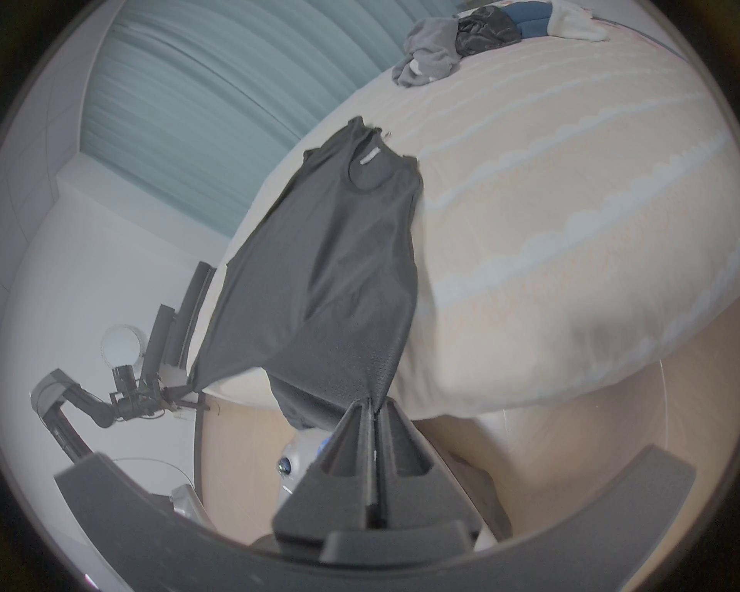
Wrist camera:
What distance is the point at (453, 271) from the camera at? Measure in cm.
11.3 centimetres
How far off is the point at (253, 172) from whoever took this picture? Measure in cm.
153.1 centimetres
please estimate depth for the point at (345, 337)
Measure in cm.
13.8 centimetres
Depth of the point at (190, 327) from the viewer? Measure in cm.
161.6 centimetres
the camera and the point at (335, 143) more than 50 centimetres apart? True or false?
false
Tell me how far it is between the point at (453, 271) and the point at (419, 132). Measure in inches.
8.2 inches
